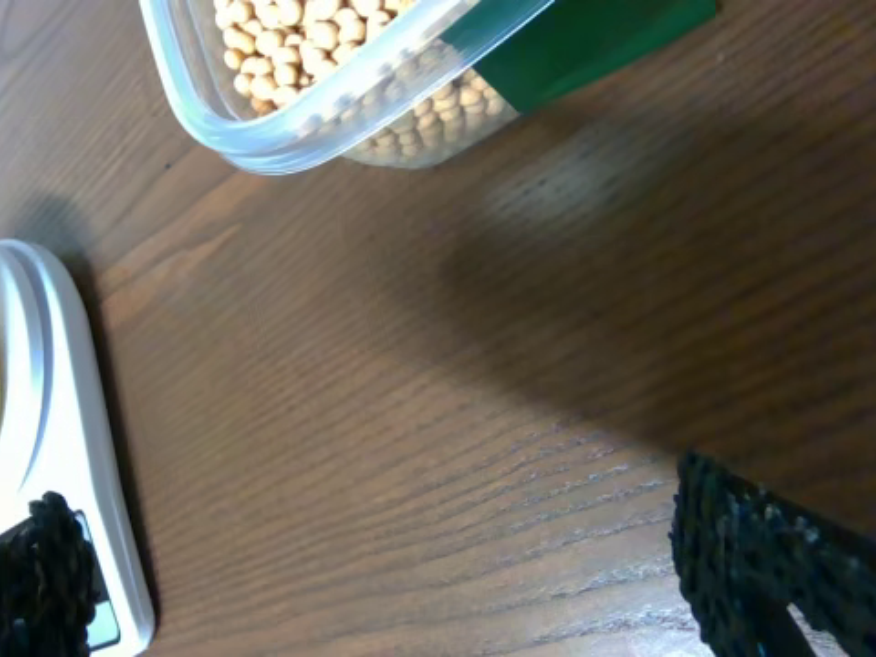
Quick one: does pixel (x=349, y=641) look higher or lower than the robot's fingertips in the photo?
lower
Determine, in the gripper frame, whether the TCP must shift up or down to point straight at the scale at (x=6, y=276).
down
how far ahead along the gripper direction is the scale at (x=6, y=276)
18.5 cm
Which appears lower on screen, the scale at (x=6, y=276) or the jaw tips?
the jaw tips
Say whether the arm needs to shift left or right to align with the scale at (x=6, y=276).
left
